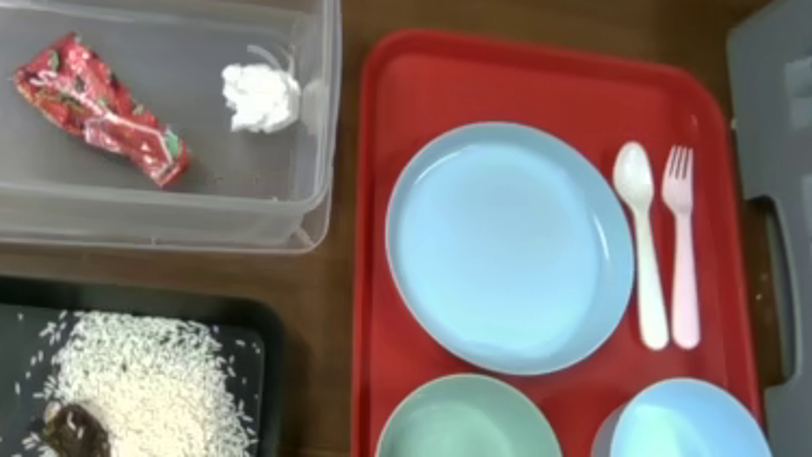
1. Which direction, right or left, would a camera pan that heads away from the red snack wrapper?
right
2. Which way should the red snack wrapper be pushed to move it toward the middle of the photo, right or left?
right
